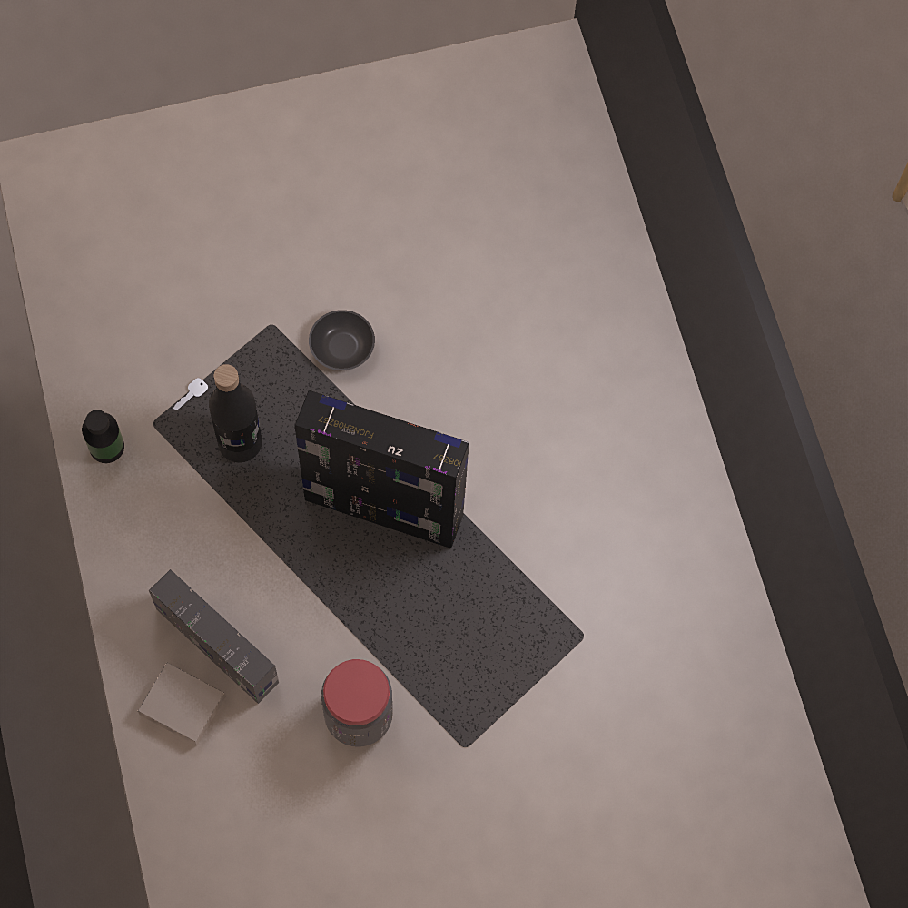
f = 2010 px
A string stretched from the jar at (357, 703) to the box at (182, 704) would measure 0.8 feet.
Looking through the camera, the spot at pixel (110, 443) is about 8.7 feet away.
In camera coordinates, the jar at (357, 703) has a depth of 8.2 feet.
The camera is separated from the key at (192, 391) by 9.0 feet.
Looking through the camera, the spot at pixel (387, 432) is about 8.0 feet away.
